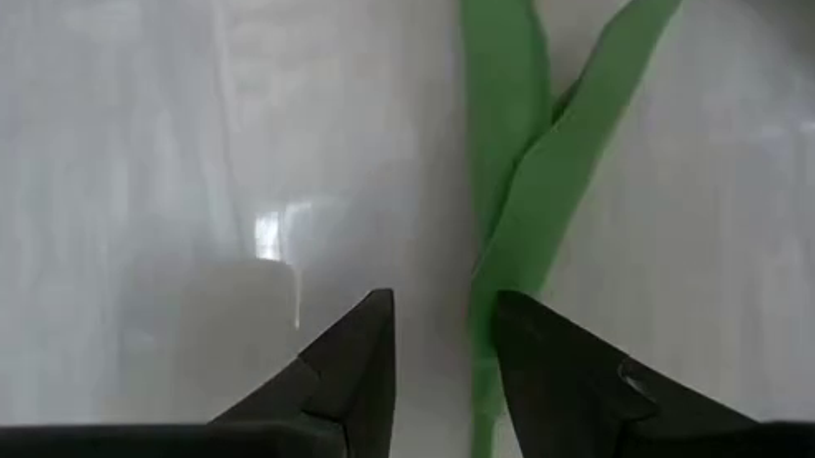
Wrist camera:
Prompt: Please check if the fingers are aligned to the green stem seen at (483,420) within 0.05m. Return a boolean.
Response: true

